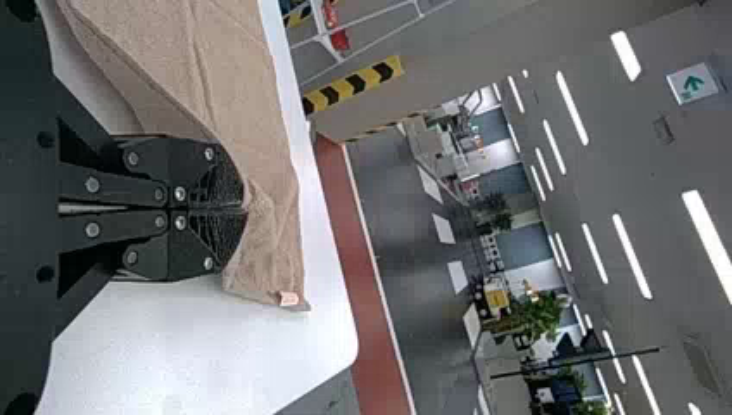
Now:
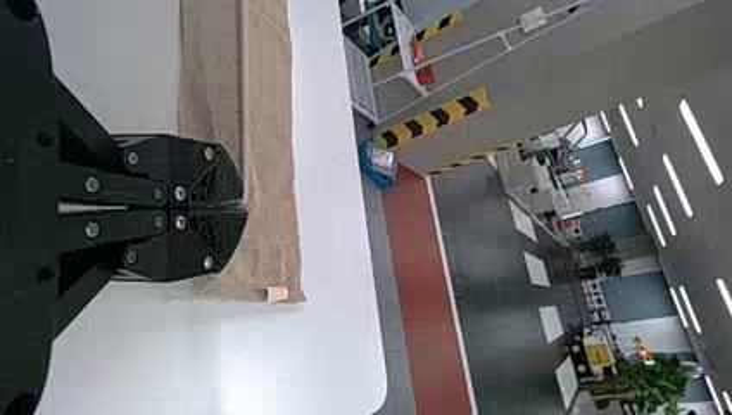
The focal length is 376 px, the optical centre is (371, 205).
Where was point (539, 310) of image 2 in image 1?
[447, 265]
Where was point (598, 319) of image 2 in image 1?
[494, 268]
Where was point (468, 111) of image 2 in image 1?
[383, 78]
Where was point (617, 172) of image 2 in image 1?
[507, 136]
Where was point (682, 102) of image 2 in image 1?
[558, 73]
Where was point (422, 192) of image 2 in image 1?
[339, 161]
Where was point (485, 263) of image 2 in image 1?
[401, 226]
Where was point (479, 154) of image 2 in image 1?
[392, 121]
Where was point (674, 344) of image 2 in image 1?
[551, 282]
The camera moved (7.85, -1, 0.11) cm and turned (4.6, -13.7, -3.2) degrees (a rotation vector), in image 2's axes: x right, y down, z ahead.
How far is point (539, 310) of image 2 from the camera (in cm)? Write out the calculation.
In image 1: (447, 265)
Lens distortion: small
Corrected for the turn = (447, 265) rotated by (-4.6, 13.7, 3.2) degrees = (545, 310)
Parallax in x = 545 - 539 = 6 px, too small to triangulate
Estimated depth ≈ 611.6 cm
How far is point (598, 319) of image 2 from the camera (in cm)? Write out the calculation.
In image 1: (494, 268)
Lens distortion: small
Corrected for the turn = (494, 268) rotated by (-4.6, 13.7, 3.2) degrees = (603, 320)
Parallax in x = 603 - 598 = 5 px, too small to triangulate
Estimated depth ≈ 1302.6 cm
